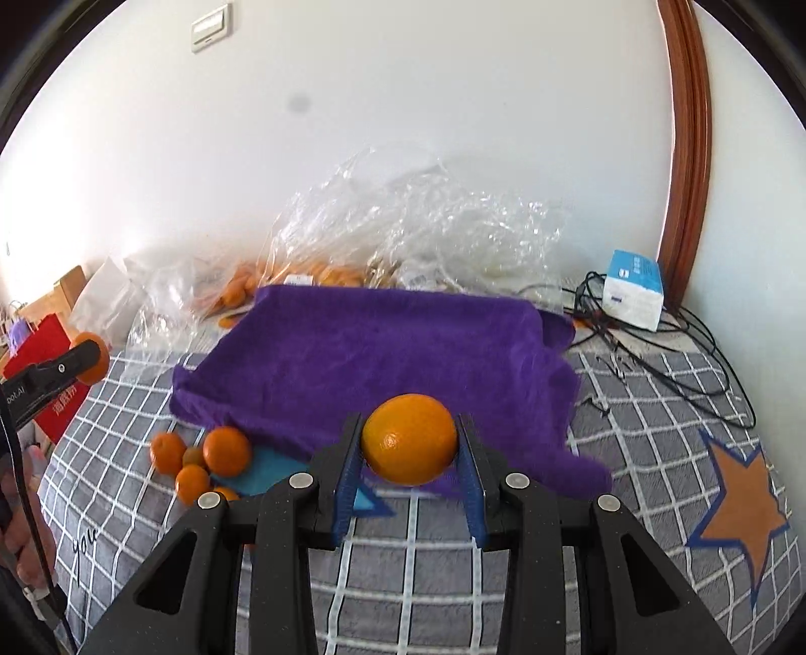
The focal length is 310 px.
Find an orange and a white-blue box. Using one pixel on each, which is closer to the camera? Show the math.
Orange: pixel (409, 442), depth ~ 9.8 cm
White-blue box: pixel (633, 287), depth ~ 31.8 cm
Comparison: 9.8 < 31.8
Closer to the camera: orange
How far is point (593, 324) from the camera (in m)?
0.34
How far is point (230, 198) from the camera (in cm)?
44.2
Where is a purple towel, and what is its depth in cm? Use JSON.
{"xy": [315, 355], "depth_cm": 32.7}
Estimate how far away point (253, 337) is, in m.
0.34
